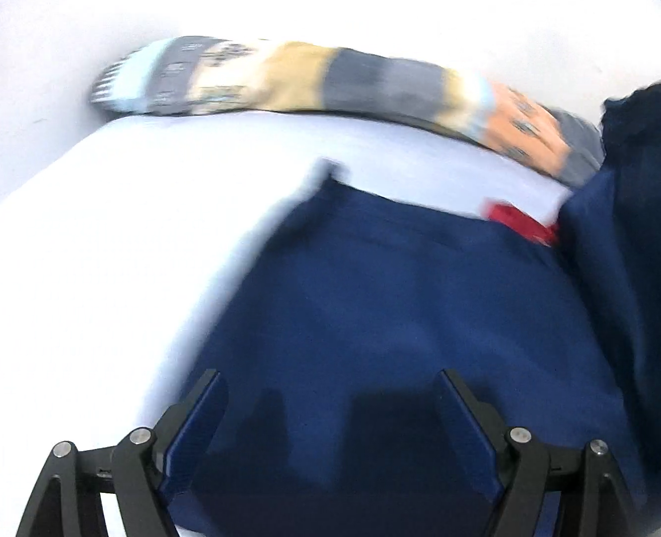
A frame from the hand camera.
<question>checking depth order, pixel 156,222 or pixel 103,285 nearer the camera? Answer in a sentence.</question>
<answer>The nearer one is pixel 103,285.</answer>
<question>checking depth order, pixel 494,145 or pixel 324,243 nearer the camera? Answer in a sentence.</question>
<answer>The nearer one is pixel 324,243.</answer>
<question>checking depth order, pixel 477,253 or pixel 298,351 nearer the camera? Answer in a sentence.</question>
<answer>The nearer one is pixel 298,351.</answer>
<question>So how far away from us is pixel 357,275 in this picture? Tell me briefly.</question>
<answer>Close to 229 mm.</answer>
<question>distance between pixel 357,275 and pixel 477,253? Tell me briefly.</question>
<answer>Around 119 mm.</answer>
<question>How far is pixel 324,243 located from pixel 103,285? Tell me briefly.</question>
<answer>Just about 206 mm.</answer>
